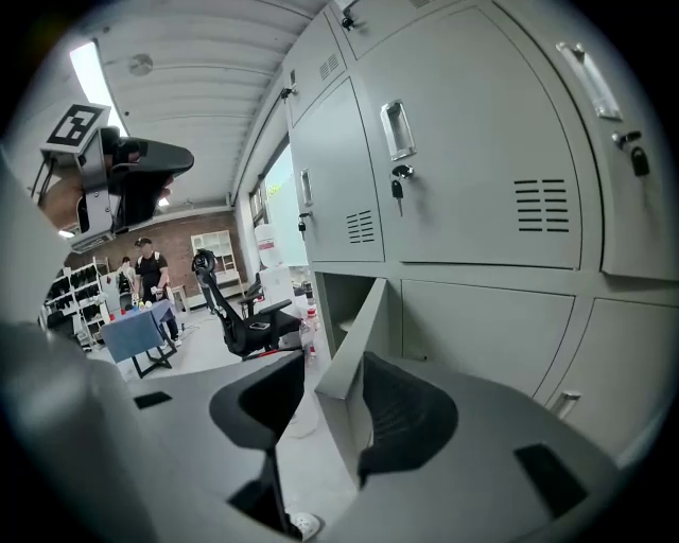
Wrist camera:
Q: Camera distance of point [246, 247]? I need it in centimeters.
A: 344.2 centimeters
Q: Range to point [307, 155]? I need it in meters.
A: 0.379 meters
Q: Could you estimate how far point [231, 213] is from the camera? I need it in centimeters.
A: 363.5 centimeters
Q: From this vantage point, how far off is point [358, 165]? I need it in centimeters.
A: 27.2 centimeters
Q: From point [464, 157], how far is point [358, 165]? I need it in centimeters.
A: 18.6 centimeters
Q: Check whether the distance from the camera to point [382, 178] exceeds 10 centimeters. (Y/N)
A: Y
